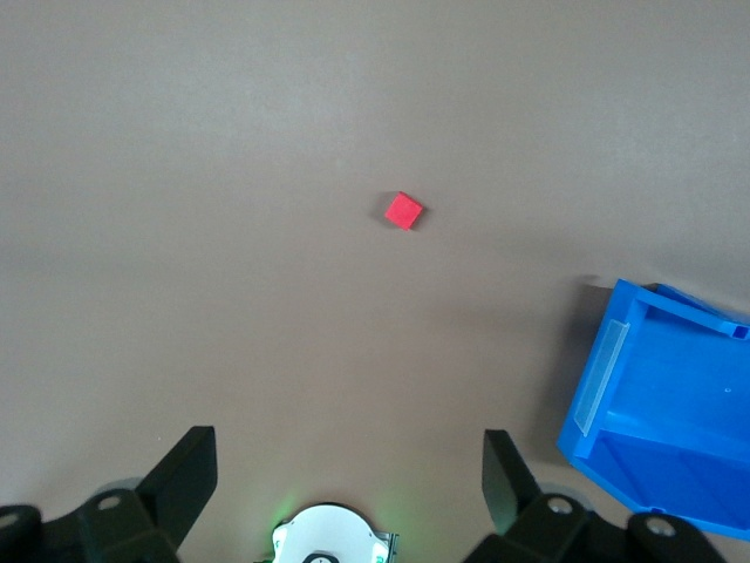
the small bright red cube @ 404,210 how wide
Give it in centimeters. about 4 centimeters
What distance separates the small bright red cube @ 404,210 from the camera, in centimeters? about 57 centimeters
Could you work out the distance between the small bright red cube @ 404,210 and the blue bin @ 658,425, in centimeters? about 47 centimeters
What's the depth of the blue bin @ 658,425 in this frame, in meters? about 0.63 meters
